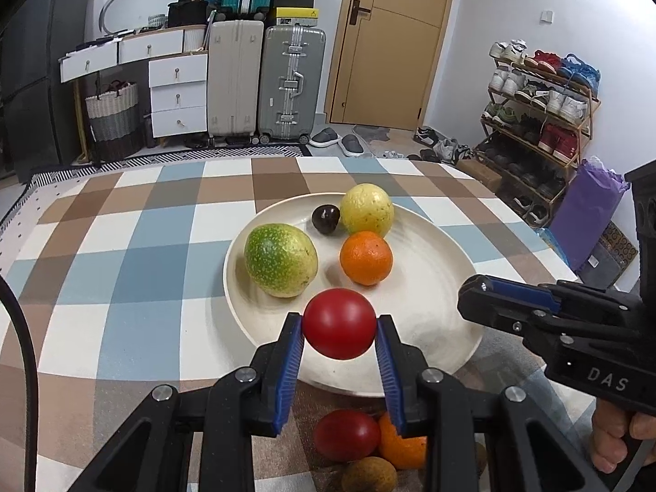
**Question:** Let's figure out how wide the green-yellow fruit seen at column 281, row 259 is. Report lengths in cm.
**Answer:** around 5.6 cm

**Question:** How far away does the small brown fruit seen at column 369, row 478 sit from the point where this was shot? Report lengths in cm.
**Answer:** around 11.1 cm

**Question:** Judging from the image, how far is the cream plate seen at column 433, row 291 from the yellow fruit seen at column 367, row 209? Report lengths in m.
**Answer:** around 0.103 m

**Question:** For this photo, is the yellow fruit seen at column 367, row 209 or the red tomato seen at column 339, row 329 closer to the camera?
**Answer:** the red tomato

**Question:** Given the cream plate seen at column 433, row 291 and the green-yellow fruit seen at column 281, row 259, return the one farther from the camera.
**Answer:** the cream plate

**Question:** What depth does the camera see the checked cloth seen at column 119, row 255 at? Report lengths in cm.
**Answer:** around 23.0 cm

